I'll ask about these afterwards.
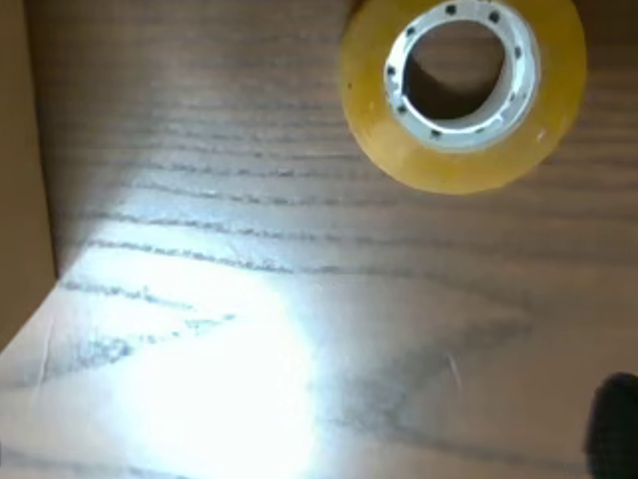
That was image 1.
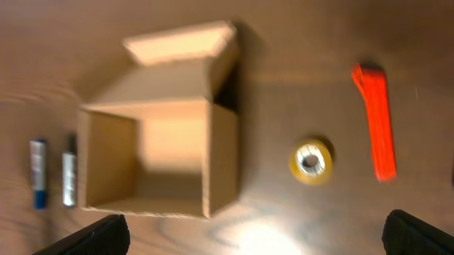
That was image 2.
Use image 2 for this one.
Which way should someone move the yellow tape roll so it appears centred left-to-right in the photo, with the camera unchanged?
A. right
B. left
B.

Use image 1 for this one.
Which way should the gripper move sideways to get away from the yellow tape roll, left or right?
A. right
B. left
B.

